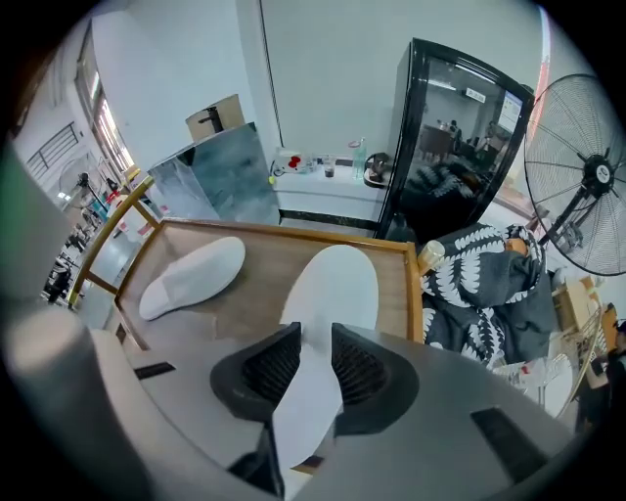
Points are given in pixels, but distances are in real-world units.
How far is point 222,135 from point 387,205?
0.826m

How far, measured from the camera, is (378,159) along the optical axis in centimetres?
81.2

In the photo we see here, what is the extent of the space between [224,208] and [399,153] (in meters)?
0.808

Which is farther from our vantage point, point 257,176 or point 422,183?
point 257,176

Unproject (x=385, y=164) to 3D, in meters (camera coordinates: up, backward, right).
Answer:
(0.528, -0.767, 0.422)

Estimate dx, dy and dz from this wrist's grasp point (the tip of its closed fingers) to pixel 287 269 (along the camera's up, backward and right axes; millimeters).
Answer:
(28, -104, -35)

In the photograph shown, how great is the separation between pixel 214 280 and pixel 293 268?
0.130 meters

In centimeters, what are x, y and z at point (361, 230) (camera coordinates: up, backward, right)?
(18.0, -117.8, 37.5)

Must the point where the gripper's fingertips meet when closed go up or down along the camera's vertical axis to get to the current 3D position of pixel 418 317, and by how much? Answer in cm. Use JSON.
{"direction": "down", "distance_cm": 2.1}

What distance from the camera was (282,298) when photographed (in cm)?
18.9

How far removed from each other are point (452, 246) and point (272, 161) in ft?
3.843

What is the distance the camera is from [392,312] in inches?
6.31

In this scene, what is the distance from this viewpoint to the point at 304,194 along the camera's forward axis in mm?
1091

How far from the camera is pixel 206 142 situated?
1.546ft

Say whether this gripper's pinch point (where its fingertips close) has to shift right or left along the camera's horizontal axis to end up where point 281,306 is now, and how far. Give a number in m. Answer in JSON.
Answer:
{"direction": "left", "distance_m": 0.038}

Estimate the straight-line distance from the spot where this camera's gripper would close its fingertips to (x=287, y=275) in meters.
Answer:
0.107

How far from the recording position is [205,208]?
633 mm

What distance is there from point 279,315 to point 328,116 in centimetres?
114.5

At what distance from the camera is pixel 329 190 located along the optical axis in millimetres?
1004

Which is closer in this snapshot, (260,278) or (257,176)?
(260,278)

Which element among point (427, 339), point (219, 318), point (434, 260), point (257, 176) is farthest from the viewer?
point (257, 176)

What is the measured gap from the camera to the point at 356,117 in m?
0.726

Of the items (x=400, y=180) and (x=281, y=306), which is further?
(x=400, y=180)

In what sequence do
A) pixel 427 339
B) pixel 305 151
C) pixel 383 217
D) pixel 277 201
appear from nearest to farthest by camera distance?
pixel 427 339 → pixel 383 217 → pixel 305 151 → pixel 277 201

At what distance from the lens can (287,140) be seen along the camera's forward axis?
0.971 metres

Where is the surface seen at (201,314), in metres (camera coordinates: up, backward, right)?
(-0.097, -0.185, -0.179)
